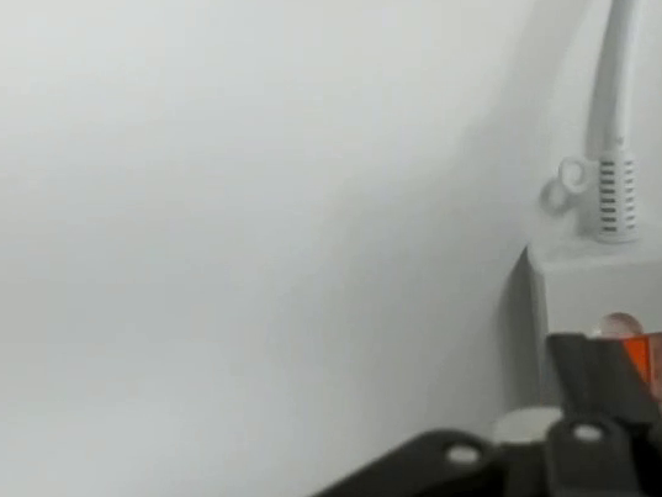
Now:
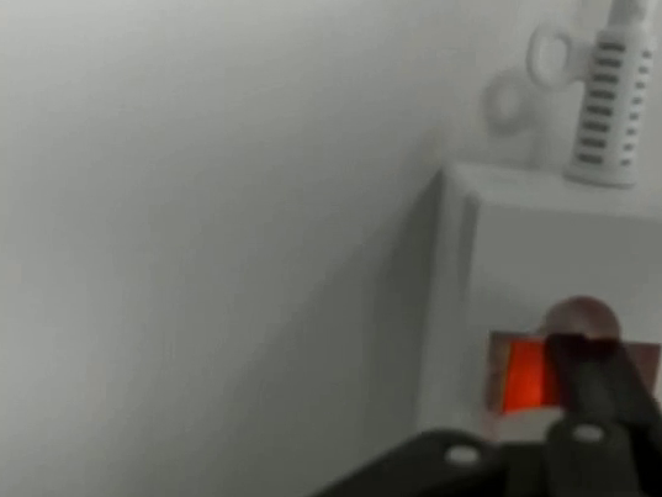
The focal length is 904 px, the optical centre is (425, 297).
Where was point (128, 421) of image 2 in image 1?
hidden
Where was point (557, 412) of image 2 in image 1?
on the gripper
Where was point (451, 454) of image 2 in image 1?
on the gripper
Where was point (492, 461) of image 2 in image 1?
on the gripper
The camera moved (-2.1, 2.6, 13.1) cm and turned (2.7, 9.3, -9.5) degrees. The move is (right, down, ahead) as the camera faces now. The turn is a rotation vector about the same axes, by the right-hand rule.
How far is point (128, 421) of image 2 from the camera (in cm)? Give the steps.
Match in image 1: hidden, so can't triangulate
Estimated depth ≈ 20.8 cm
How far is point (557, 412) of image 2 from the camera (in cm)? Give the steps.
Match in image 1: it moves with the camera, so can't triangulate
Estimated depth ≈ 16.4 cm
